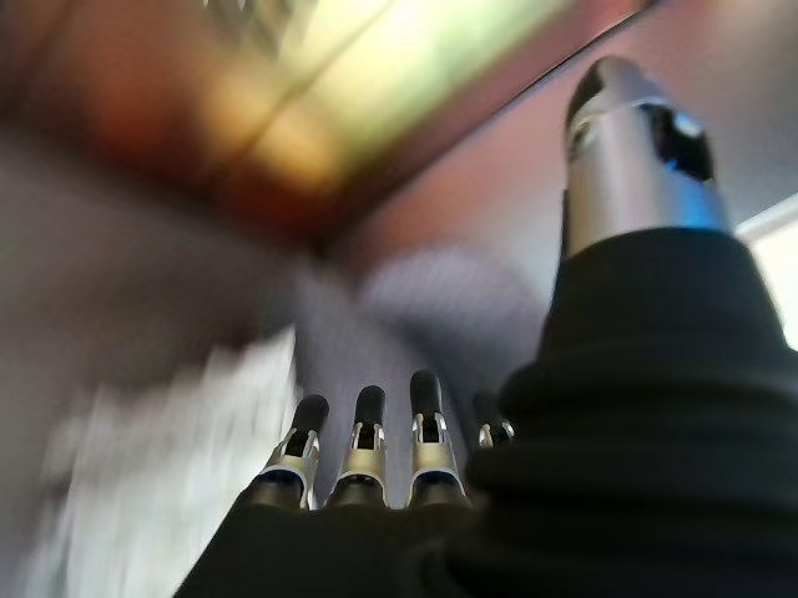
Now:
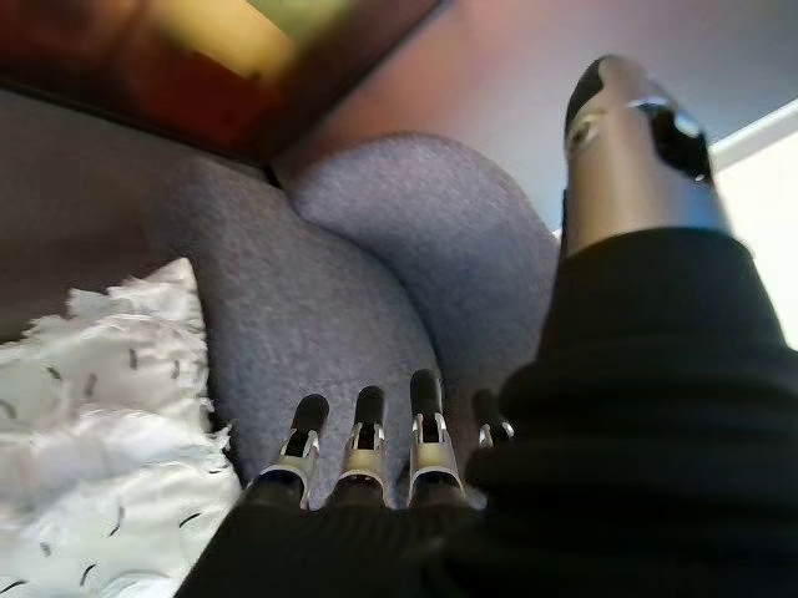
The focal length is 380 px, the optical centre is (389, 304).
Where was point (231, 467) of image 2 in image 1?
hidden
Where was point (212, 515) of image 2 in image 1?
hidden
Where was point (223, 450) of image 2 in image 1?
hidden
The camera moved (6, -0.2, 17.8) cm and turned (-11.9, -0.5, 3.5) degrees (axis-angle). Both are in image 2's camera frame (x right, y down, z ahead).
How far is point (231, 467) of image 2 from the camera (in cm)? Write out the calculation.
Same point in image 1: hidden, so can't triangulate
Estimated depth ≈ 42.6 cm
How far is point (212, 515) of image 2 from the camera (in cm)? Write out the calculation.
Same point in image 1: hidden, so can't triangulate
Estimated depth ≈ 39.2 cm
